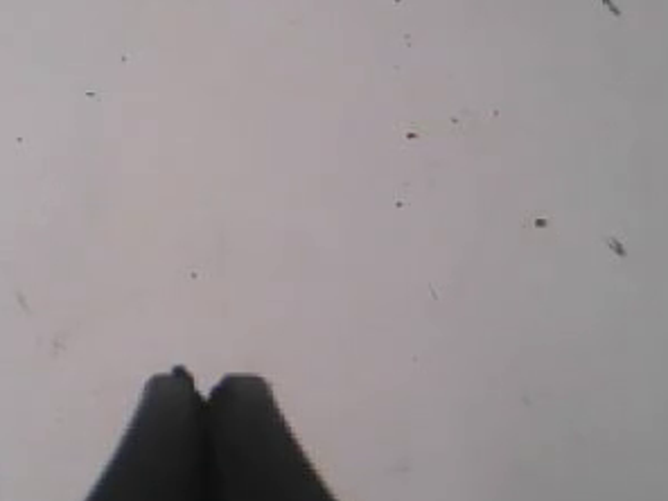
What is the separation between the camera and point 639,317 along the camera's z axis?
26.2 centimetres

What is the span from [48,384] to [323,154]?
0.096 meters

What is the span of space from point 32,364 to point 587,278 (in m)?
0.136

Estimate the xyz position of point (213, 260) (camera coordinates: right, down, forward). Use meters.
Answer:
(-0.031, 0.003, 0.288)

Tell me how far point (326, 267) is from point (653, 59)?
0.107 m

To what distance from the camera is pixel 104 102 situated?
1.080ft

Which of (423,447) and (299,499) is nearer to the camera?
(299,499)

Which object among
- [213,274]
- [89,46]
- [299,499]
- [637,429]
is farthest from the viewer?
[89,46]

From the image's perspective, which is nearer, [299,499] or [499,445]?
[299,499]

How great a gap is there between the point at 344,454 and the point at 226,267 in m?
0.061

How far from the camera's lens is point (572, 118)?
0.301 meters

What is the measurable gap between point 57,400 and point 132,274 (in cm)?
4.0

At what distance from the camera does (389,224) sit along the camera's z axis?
28.7 centimetres

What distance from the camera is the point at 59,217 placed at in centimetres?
30.4

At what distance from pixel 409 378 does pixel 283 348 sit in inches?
1.21

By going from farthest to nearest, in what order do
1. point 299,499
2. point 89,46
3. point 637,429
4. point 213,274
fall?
point 89,46, point 213,274, point 637,429, point 299,499

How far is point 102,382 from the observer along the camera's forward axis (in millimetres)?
271

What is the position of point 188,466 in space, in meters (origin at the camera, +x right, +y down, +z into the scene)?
(-0.012, 0.018, 0.095)

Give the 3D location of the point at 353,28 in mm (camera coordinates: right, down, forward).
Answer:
(6, -67, 333)

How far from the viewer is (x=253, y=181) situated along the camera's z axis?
30.3 cm

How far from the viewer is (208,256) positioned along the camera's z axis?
29.0cm

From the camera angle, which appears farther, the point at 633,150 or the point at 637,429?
the point at 633,150

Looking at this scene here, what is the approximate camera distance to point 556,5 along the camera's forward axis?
1.072 ft
